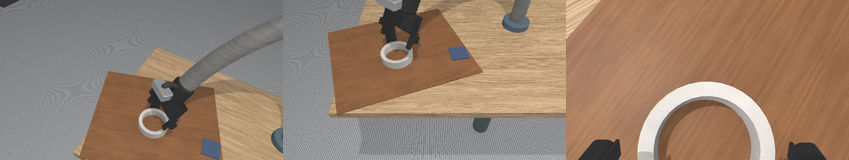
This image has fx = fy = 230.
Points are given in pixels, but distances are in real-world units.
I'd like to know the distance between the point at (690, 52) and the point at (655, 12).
Approximately 4.8cm.
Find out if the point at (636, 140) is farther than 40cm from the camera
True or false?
False.
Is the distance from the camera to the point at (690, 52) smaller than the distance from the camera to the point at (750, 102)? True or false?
False.
